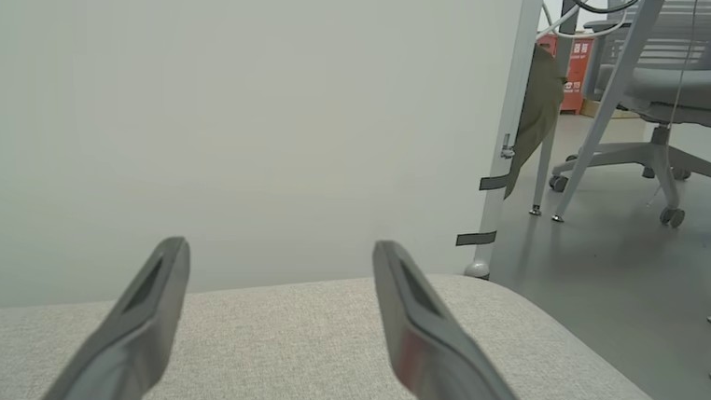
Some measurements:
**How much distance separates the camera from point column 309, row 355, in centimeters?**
35

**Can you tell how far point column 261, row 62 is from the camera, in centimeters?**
57

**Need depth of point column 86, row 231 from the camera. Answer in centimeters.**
59

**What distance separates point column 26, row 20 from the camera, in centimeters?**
47

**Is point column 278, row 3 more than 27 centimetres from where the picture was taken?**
Yes

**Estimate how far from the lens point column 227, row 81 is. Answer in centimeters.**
57

